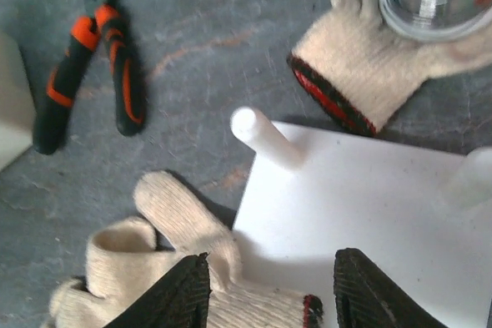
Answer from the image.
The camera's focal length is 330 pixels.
Along the gripper's pointing direction, the work glove at (350, 62) lies ahead of the fingertips by 11 cm.
Relative to where the jaws point in the wrist view, the work glove at (350, 62) is 4 cm up.
Measured left/right from the fingertips, the work glove at (350, 62) sits 5 cm to the right.
